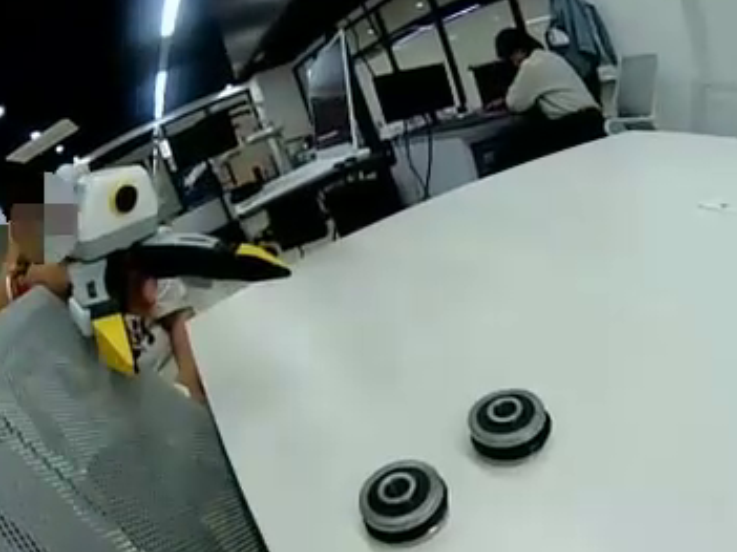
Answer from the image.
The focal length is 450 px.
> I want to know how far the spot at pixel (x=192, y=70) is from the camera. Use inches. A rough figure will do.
180 in
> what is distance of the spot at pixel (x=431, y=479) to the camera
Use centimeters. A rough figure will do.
19 cm
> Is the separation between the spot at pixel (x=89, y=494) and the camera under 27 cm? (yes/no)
Yes
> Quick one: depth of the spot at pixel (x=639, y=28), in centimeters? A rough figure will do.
176 cm
